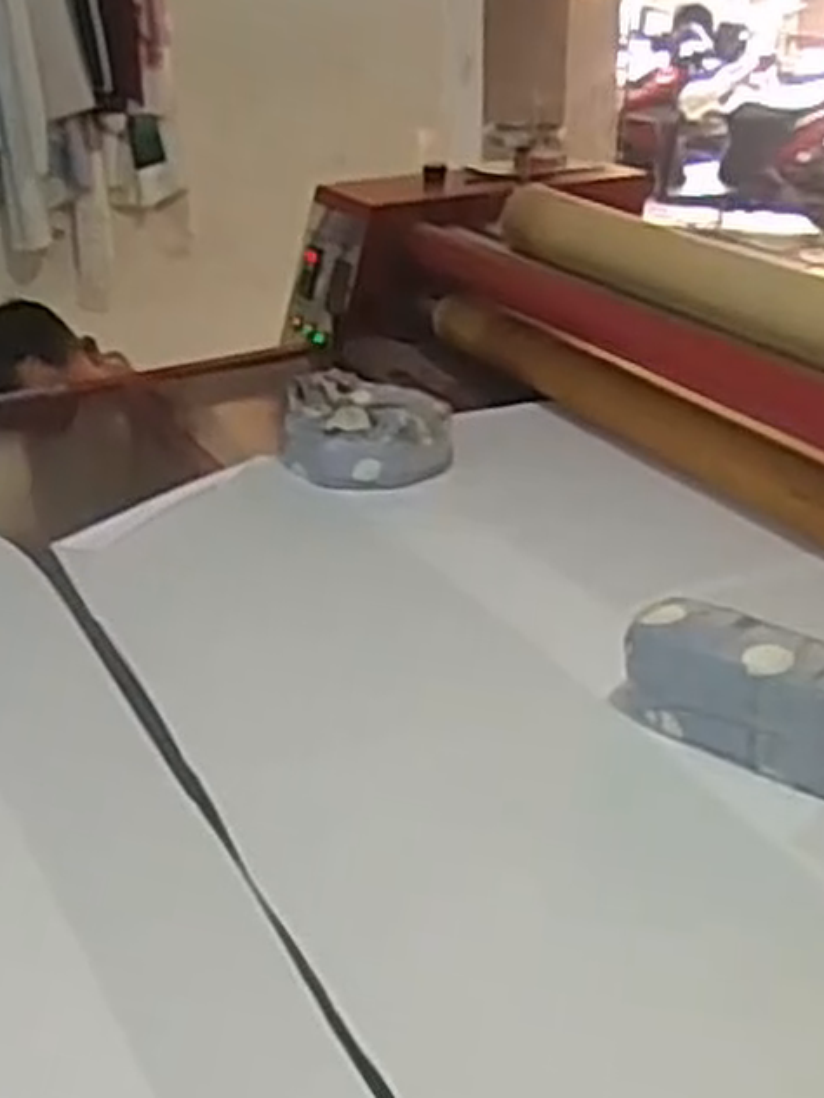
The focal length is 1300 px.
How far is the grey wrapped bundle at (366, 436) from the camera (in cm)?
181.1
